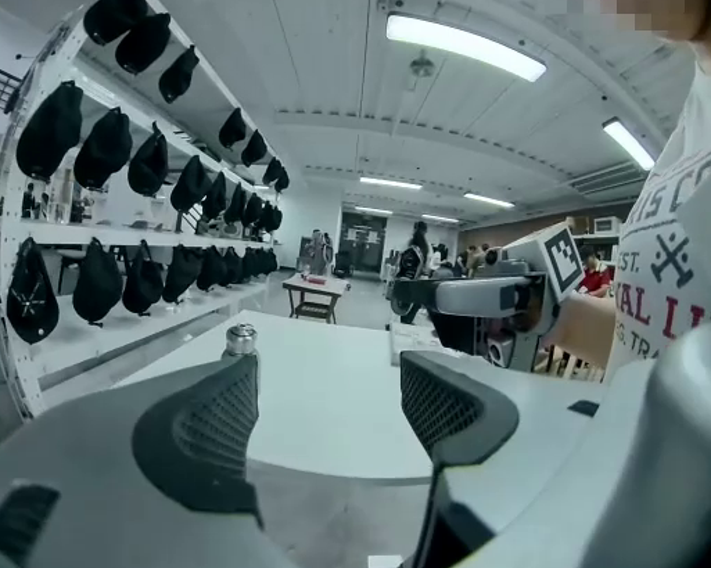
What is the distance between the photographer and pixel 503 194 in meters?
3.936

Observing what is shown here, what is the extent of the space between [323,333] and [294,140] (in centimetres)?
359.8

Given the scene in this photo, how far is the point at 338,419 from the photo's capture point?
1.183 ft

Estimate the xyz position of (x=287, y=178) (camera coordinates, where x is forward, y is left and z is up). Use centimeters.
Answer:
(182.0, 66.0, 104.1)

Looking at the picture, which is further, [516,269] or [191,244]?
[191,244]

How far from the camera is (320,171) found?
4017mm

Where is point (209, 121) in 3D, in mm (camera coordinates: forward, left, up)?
(949, 972, 1084)

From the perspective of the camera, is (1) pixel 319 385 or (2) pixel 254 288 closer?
(1) pixel 319 385

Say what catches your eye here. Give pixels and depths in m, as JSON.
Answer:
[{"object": "bottle", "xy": [241, 344], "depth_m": 0.317}]

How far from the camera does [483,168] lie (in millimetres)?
3124

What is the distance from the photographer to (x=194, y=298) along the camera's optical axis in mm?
1075

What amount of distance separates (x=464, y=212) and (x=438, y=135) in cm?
255.6

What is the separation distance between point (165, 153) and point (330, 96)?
229.1 centimetres

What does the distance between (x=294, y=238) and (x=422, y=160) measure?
3021 millimetres

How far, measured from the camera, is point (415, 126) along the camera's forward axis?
2314 millimetres

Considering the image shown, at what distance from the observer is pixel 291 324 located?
2.504ft

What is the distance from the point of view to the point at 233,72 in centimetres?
123.8

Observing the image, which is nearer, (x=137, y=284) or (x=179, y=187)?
(x=137, y=284)
